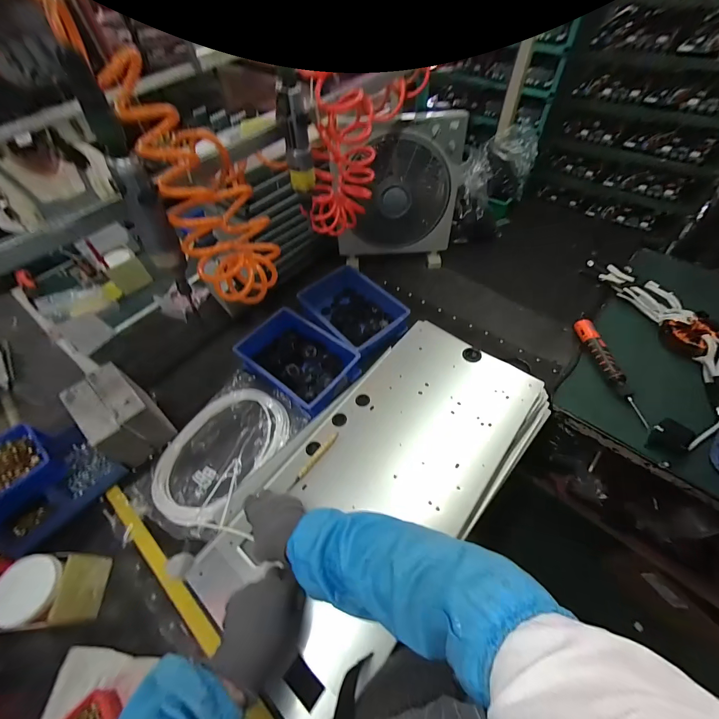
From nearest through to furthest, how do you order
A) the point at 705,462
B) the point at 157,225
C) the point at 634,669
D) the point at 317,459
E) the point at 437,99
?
the point at 634,669 → the point at 157,225 → the point at 317,459 → the point at 705,462 → the point at 437,99

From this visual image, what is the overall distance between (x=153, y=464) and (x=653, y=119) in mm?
1793

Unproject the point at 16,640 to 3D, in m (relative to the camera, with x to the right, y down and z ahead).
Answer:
(-0.635, 0.520, 0.602)

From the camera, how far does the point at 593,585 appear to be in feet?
3.783

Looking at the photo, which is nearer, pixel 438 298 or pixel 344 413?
pixel 344 413

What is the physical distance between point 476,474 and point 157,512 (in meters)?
0.699

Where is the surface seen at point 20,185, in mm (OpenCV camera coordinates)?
(-1427, -732, 1367)

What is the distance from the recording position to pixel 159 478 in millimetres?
771

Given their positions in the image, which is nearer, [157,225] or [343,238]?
[157,225]

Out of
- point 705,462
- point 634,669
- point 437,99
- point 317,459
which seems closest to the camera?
point 634,669

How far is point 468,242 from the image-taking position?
1239 millimetres

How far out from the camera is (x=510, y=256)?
1.228 metres

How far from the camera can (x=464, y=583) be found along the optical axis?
0.873ft

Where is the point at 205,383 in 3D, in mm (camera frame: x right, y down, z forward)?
(-493, 78, 1038)

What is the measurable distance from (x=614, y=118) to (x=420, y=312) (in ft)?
3.201

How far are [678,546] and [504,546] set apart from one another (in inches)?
20.75

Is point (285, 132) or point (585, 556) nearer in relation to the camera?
point (285, 132)

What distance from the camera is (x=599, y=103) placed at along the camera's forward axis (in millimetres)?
1105

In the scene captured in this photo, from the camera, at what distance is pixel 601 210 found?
1.319 meters

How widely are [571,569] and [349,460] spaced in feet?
3.775

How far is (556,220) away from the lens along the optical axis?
4.329ft

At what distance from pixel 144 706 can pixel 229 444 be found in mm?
520

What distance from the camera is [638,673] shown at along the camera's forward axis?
0.175m
